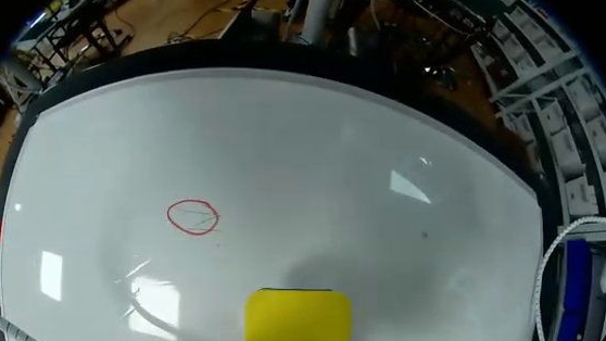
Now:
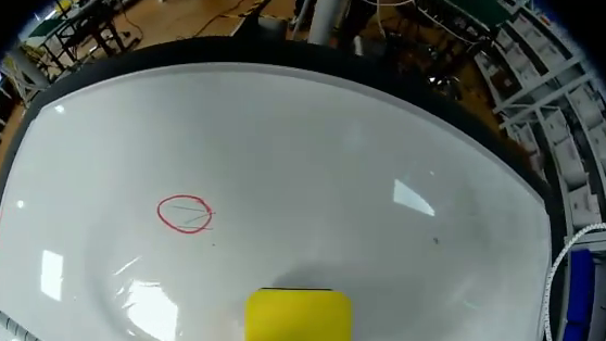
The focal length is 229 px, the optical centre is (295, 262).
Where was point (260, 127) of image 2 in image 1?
[260, 131]
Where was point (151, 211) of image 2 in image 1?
[160, 215]
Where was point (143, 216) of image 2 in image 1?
[150, 219]
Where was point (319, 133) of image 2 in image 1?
[317, 136]
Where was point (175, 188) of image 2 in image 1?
[181, 192]
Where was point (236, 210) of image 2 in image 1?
[239, 212]
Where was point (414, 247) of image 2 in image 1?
[408, 243]
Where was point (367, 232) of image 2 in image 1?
[364, 231]
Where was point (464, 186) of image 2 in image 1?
[456, 183]
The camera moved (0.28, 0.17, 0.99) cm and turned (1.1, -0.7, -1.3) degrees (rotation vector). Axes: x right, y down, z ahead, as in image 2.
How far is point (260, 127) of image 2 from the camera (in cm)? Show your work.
In image 1: (260, 131)
Lens distortion: too large to triangulate
Depth ≈ 14.8 cm
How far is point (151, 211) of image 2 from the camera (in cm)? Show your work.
In image 1: (160, 215)
Lens distortion: too large to triangulate
Depth ≈ 13.7 cm
